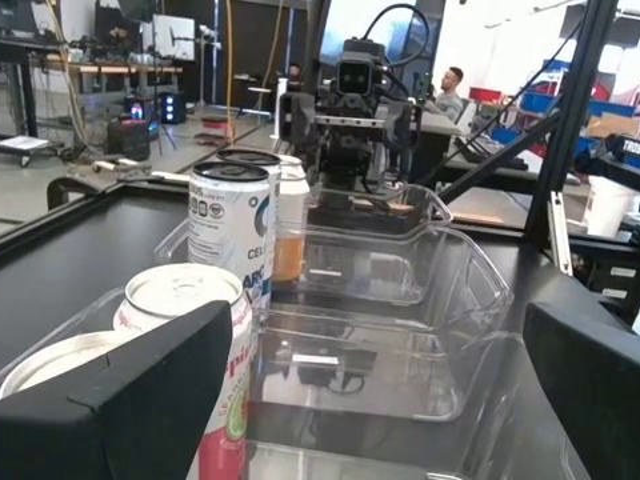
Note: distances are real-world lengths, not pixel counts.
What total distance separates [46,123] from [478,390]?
4.312 m

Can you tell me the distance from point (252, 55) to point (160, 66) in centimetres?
73.9

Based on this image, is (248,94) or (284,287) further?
(248,94)

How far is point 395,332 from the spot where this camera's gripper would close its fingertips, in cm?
31.3

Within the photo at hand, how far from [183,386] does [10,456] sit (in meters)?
0.036

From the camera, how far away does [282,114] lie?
0.559 m

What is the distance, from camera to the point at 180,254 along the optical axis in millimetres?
320

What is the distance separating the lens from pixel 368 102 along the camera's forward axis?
0.543m

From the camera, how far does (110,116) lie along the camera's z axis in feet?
11.817

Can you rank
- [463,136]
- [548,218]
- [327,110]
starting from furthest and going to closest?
1. [463,136]
2. [548,218]
3. [327,110]

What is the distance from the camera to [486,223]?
844 mm

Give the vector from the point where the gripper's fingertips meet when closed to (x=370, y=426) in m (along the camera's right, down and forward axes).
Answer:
(0.018, 0.109, 0.189)

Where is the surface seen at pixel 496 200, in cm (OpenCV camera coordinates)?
(43.0, -9.6, 102.7)

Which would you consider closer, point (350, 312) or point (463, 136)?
point (350, 312)

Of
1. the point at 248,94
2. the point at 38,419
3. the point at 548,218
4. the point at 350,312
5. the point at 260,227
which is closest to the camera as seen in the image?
the point at 38,419

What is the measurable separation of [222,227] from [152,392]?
233 mm

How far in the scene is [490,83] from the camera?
3262 millimetres

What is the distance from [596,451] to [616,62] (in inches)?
167.35

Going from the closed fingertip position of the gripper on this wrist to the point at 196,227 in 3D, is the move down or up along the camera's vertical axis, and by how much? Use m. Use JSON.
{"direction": "up", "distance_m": 0.029}

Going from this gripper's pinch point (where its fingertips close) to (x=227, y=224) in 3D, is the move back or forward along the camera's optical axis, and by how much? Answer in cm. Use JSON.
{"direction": "forward", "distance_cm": 18.9}

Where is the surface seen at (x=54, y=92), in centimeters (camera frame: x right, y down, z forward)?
(-220.2, -122.2, 372.0)

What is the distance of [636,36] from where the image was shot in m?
3.326

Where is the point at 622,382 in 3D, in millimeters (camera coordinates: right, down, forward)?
(54, 25, 73)

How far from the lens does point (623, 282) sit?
769 millimetres

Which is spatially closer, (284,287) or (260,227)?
(260,227)

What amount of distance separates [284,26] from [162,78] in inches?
42.85

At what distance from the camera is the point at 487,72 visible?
3.238 meters
